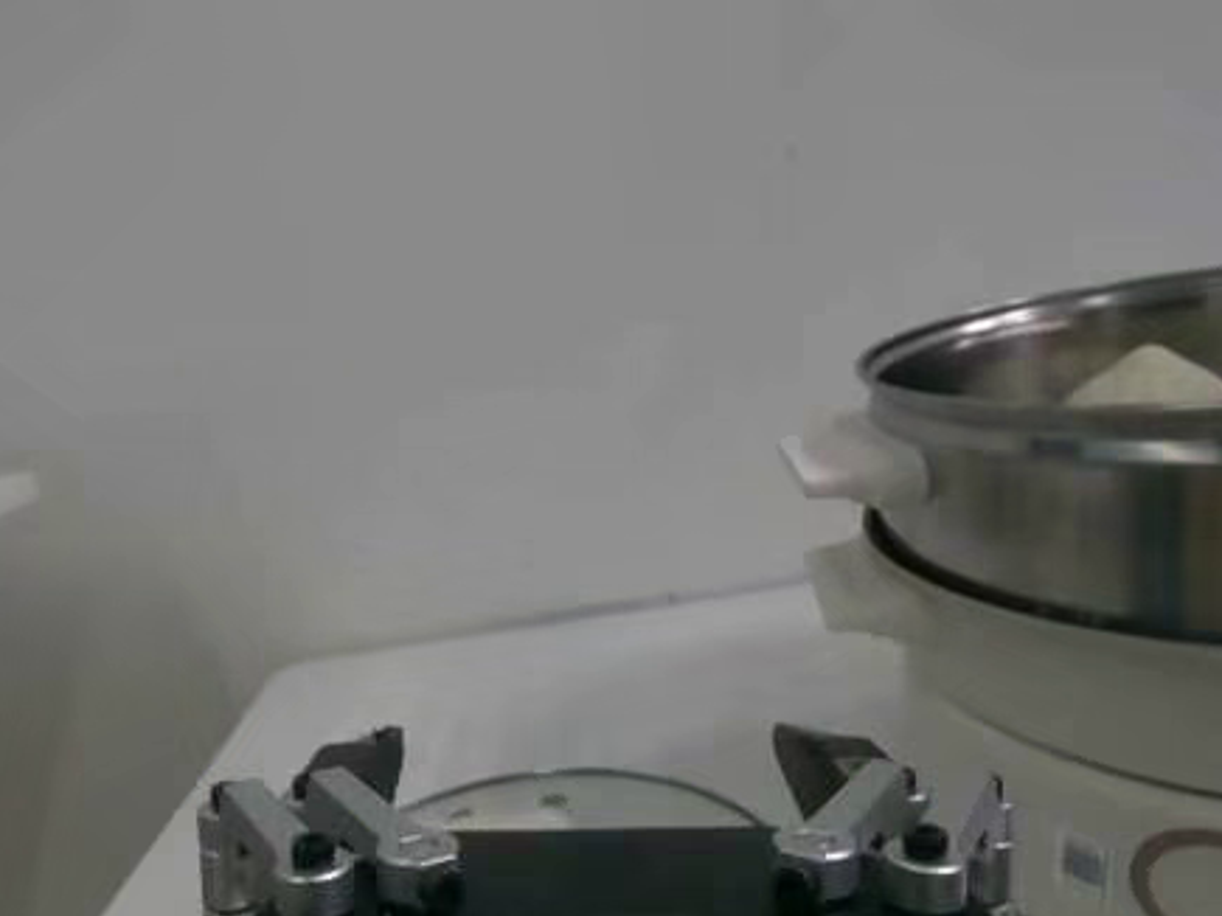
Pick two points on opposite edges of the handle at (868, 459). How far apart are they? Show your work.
Real size: about 5.6 cm
Endpoints: (785, 459), (922, 459)
Size in the image = 922 - 785 = 137 px
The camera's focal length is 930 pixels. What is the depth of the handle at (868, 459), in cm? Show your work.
Depth = focal length * real size / size in the image = 930 * 5.6 / 137 = 38.0 cm
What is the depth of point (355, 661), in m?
0.762
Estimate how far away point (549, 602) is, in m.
0.769
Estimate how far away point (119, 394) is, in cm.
73.4
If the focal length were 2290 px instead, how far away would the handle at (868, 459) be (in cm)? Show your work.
Depth = focal length * real size / size in the image = 2290 * 5.6 / 137 = 93.6 cm
